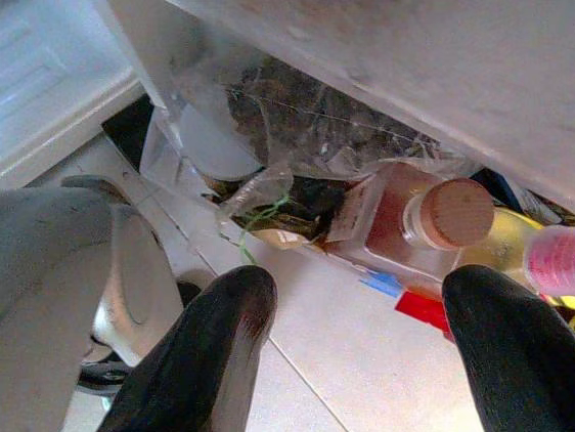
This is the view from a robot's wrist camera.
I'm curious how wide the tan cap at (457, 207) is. Around 3.4 centimeters across.
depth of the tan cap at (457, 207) I'd say 19.0 centimeters.
